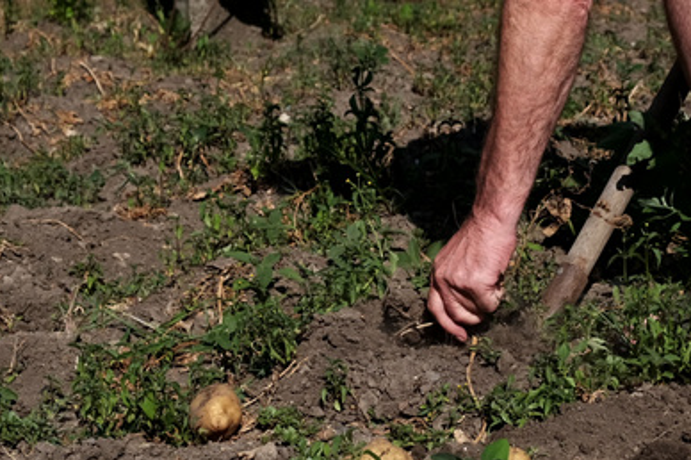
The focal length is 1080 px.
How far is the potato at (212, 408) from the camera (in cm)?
293.2
